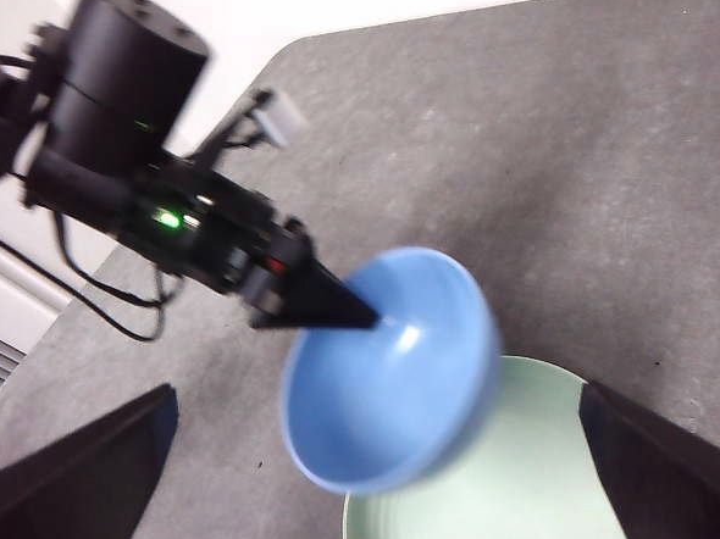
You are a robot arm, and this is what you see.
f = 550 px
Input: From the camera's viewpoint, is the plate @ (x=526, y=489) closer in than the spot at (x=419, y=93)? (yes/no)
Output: yes
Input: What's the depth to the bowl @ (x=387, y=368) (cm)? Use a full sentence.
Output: In camera coordinates, the bowl @ (x=387, y=368) has a depth of 35.5 centimeters.
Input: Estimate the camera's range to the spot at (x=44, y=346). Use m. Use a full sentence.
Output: In this image, the depth of the spot at (x=44, y=346) is roughly 0.766 meters.
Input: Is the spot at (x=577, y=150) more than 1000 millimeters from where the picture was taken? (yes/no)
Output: no
